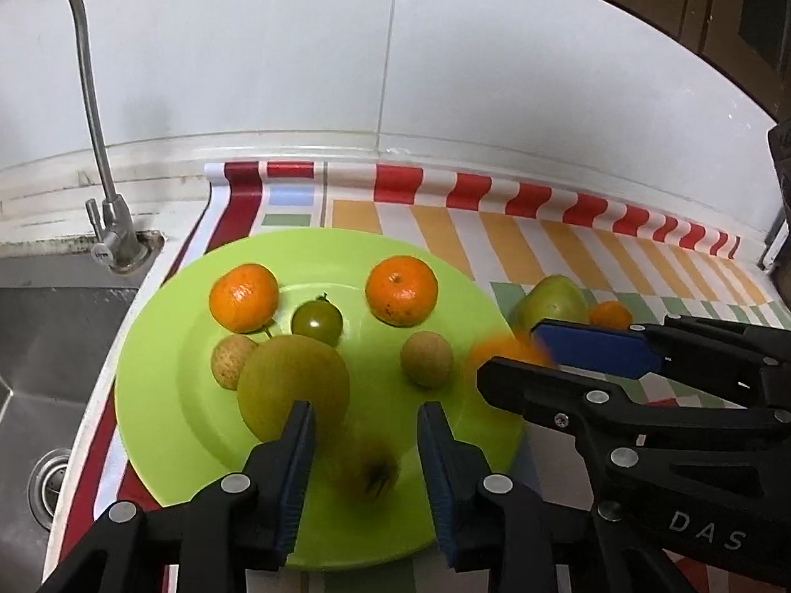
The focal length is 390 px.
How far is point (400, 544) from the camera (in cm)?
13.1
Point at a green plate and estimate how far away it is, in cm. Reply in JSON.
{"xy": [184, 432], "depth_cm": 16.0}
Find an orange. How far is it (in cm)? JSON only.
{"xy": [243, 297], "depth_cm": 19.7}
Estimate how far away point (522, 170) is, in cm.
34.9
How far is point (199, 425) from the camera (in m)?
0.168
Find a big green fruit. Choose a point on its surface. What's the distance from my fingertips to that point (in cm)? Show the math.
Where the fingertips would meet: pixel (365, 414), depth ≈ 13.1 cm
Big green fruit: pixel (288, 368), depth ≈ 15.0 cm
Forward = object depth − fingertip depth = 15.0 − 13.1 = 1.9 cm
Right of the fingertips ≈ -3.0 cm
Down from the fingertips ≈ -1.4 cm
Total distance = √(forward² + right² + down²) = √(1.9² + (-3.0)² + (-1.4)²) = 3.8 cm
